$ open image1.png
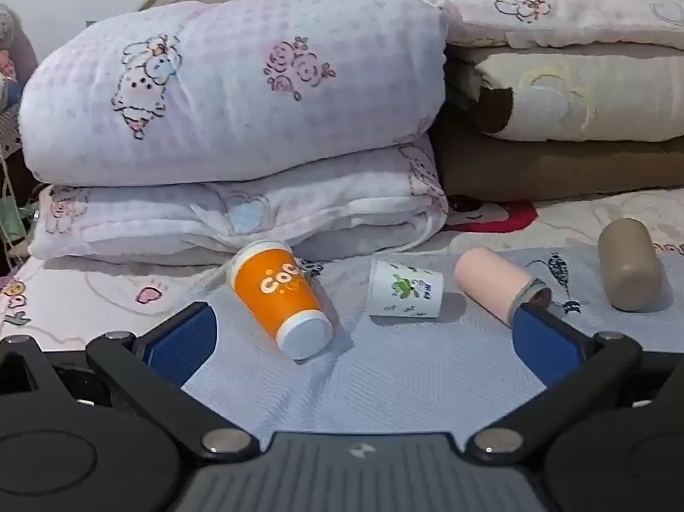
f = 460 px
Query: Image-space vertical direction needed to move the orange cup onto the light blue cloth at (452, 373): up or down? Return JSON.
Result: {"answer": "down"}
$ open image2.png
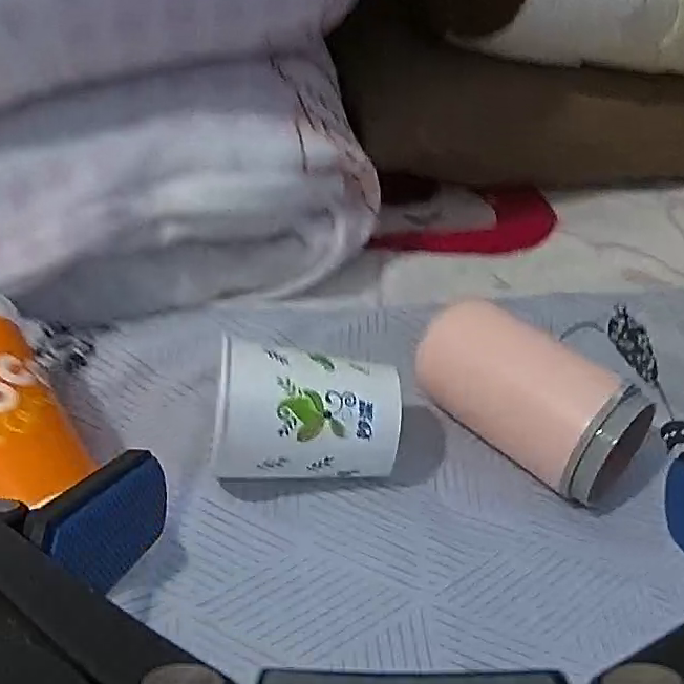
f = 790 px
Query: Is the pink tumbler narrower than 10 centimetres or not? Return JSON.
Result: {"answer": true}
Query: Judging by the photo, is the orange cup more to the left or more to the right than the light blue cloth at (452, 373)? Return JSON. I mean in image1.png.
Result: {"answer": "left"}
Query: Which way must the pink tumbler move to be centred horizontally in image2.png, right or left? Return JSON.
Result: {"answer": "left"}
